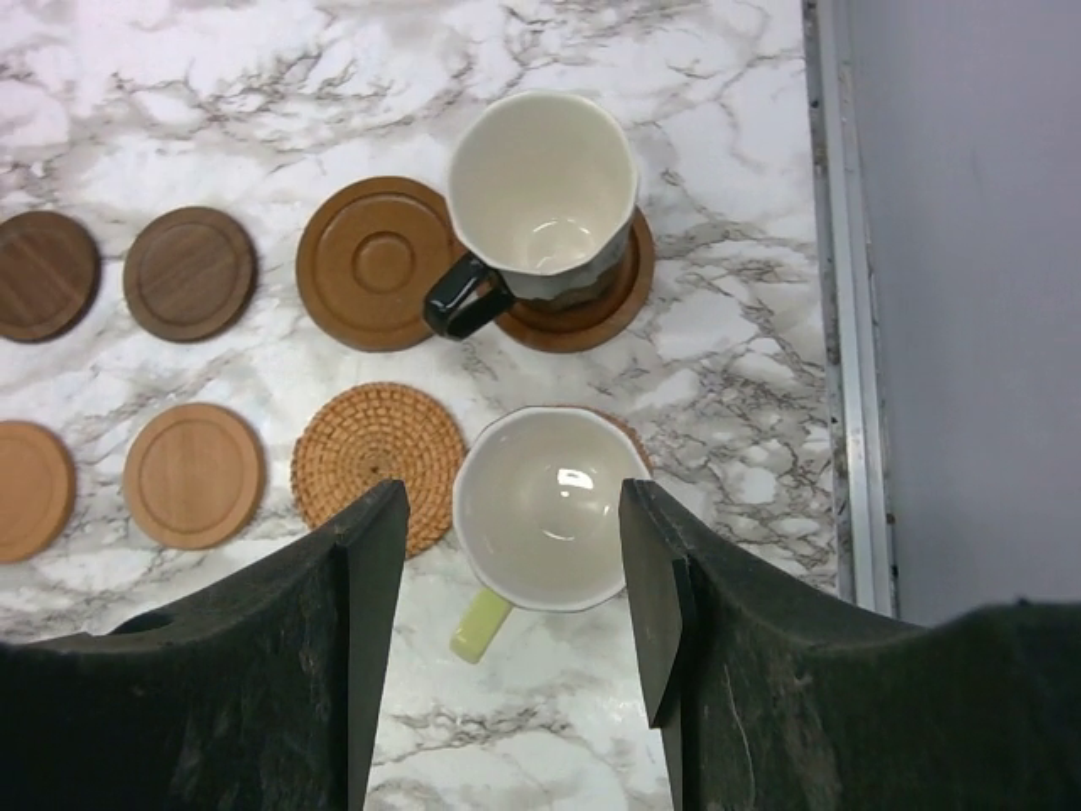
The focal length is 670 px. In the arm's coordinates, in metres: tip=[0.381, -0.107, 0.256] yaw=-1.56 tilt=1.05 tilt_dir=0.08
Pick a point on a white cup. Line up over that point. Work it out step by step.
White cup: pixel (576, 457)
Spot straight below the gripper: (572, 506)
Offset right in the picture ≈ 0.007 m
Offset up in the picture ≈ 0.020 m
Picture right, in the arm's axes = (cos(yaw), sin(yaw)) = (cos(-1.56), sin(-1.56)) = (0.011, -1.000)
Picture up, in the arm's axes = (-sin(yaw), cos(yaw)) = (1.000, 0.011)
Move = offset right * picture right + offset up * picture up = 0.007 * (0.011, -1.000) + 0.020 * (1.000, 0.011) = (0.020, -0.007) m
New position = tip + move = (0.381, -0.107) + (0.020, -0.007) = (0.401, -0.114) m
Length of the move = sqrt(0.020^2 + (-0.007)^2) = 0.021 m
Lined up to begin with (within 0.02 m)? 0.021 >= 0.02, so no
